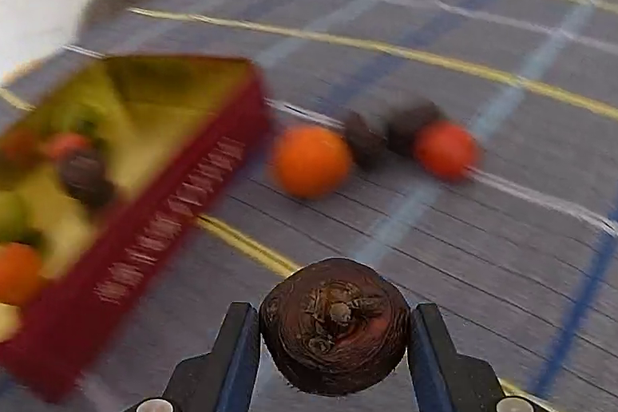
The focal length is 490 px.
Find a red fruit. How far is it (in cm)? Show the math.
Location: (448, 152)
Edge pixels: (418, 133), (474, 166)
Apparent size = √((474 - 418)² + (166 - 133)²) = 65 px
Real size ≈ 3.6 cm
Depth = focal length × real size / apparent size = 490 × 3.6 / 65 = 27.1 cm
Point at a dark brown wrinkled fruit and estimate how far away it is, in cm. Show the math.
Location: (333, 325)
Edge pixels: (273, 359), (401, 295)
Apparent size = √((401 - 273)² + (359 - 295)²) = 143 px
Real size ≈ 3.4 cm
Depth = focal length × real size / apparent size = 490 × 3.4 / 143 = 11.7 cm
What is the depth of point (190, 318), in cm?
22.3
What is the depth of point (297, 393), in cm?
18.6
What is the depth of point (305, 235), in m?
0.254
